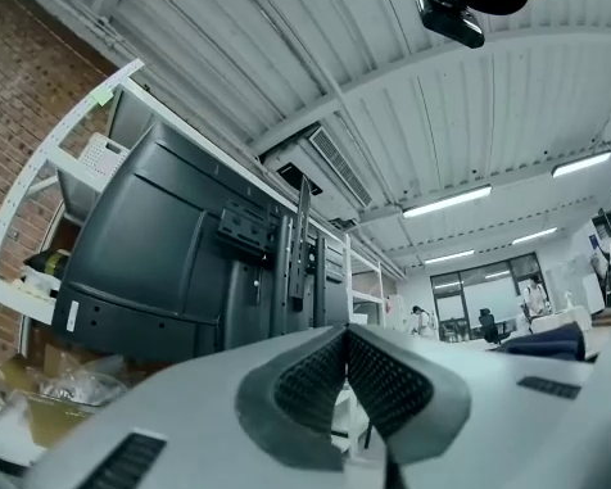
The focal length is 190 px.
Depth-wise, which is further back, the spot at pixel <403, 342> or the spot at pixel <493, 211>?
the spot at pixel <493, 211>
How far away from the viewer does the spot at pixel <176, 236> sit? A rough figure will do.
approx. 0.5 m
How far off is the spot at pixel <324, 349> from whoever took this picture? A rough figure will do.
approx. 0.1 m
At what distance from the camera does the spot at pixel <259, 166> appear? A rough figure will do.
approx. 1.8 m
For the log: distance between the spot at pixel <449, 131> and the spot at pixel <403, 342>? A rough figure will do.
approx. 2.3 m
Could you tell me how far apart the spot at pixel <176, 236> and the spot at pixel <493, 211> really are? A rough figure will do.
approx. 4.2 m
